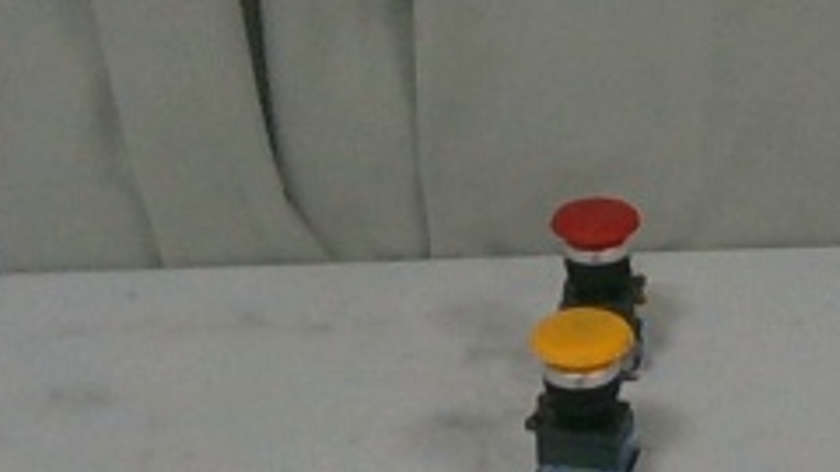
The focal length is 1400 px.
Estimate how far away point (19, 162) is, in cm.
66.6
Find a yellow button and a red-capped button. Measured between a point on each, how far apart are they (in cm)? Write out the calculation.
Yellow button: at (579, 340), depth ≈ 50.0 cm
Red-capped button: at (596, 222), depth ≈ 58.0 cm
Offset in the image plane ≈ 5.0 cm
Depth offset = 58.0 - 50.0 = 8.0 cm
Total distance = √(offset in the image plane² + depth offset²) = √(5.0² + 8.0²) = 9.4 cm
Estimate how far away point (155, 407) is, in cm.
60.2
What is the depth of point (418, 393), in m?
0.607
